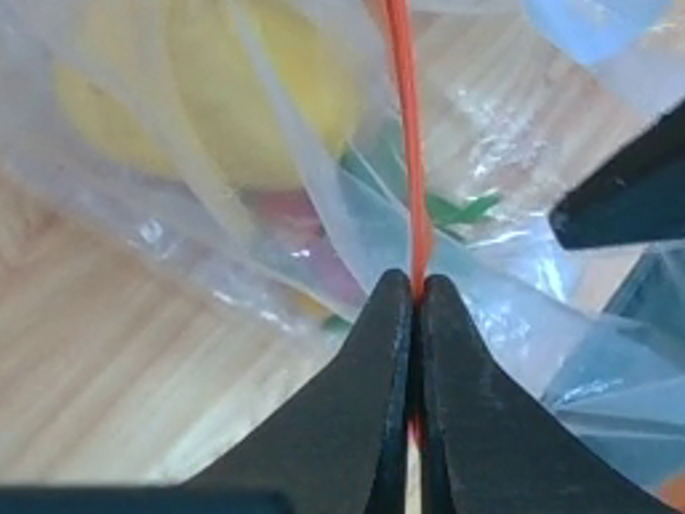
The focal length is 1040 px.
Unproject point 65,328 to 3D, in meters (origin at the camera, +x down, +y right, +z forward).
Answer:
(0.021, -0.085, 0.332)

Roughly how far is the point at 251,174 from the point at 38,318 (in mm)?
79

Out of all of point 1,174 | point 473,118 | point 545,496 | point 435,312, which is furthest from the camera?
point 473,118

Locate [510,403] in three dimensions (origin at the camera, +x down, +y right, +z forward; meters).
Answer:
(0.014, 0.016, 0.100)

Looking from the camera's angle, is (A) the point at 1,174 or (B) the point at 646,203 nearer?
(B) the point at 646,203

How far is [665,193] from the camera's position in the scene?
5.75 inches

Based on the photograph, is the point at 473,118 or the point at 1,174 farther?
the point at 473,118

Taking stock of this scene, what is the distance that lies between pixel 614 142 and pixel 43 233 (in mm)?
208

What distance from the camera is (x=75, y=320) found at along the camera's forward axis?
33.2cm

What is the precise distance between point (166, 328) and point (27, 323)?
0.042m

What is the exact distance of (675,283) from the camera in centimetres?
38.9

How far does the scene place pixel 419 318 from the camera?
129 millimetres

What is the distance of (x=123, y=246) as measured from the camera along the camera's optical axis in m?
0.337

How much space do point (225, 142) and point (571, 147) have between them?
140 millimetres

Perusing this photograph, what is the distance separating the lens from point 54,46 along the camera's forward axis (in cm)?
32.2

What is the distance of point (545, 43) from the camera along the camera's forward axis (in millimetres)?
382

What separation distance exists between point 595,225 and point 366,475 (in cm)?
8.5

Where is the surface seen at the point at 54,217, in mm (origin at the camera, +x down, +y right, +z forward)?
(-13, -89, 330)

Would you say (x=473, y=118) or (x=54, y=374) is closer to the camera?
(x=54, y=374)

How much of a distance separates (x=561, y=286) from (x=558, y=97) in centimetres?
7.1

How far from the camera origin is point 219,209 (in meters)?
0.323

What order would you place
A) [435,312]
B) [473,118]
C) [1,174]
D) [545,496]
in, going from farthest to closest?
[473,118]
[1,174]
[435,312]
[545,496]

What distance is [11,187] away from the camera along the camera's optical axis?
0.326 meters
